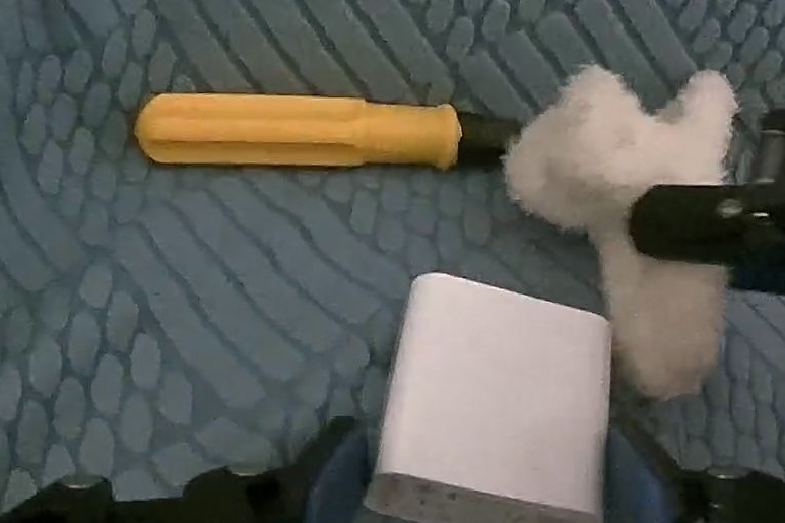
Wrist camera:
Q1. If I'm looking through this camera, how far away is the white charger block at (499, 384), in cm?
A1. 16.8 cm

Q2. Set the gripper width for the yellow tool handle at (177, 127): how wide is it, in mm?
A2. 20 mm

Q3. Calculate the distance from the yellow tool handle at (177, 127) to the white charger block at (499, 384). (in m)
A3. 0.115 m

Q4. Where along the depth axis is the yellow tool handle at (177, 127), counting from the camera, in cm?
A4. 19.9 cm

